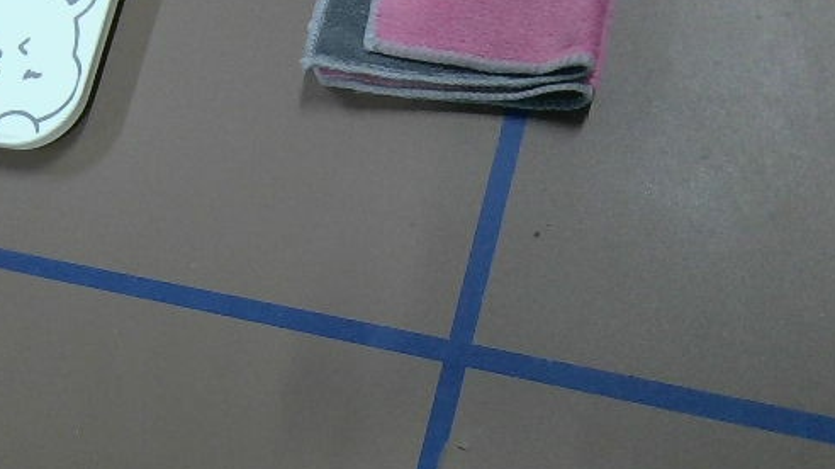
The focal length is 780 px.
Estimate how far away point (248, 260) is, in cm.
36.0
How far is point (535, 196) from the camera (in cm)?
33.4
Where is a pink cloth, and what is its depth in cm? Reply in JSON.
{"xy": [486, 9], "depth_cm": 34.4}
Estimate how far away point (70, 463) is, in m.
0.362
